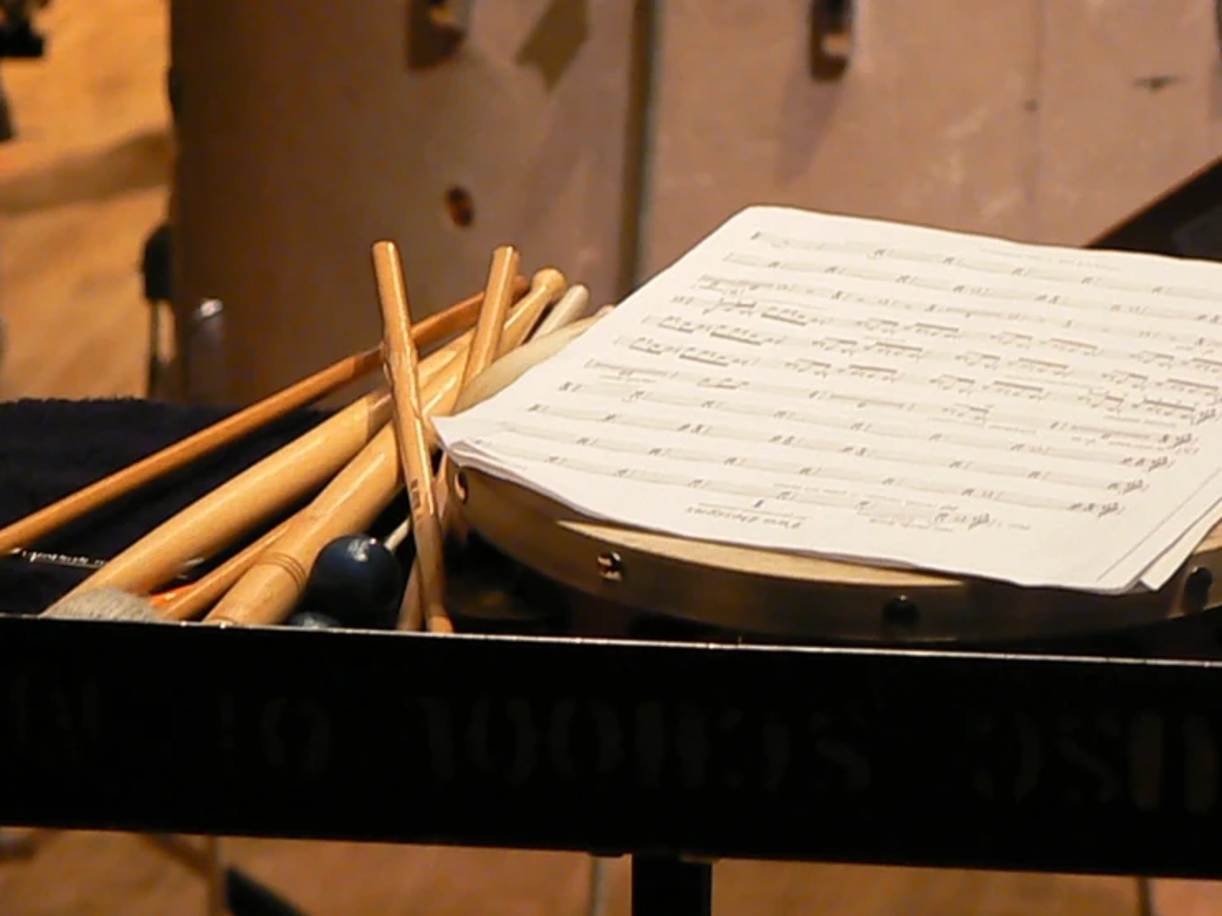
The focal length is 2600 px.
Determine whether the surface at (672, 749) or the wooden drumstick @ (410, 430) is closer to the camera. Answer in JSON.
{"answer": "surface at (672, 749)"}
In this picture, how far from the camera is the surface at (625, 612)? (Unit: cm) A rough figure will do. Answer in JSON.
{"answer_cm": 90}
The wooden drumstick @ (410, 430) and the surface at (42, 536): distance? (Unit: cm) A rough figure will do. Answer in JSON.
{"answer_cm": 15}
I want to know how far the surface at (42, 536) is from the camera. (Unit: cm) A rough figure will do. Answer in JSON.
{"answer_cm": 101}
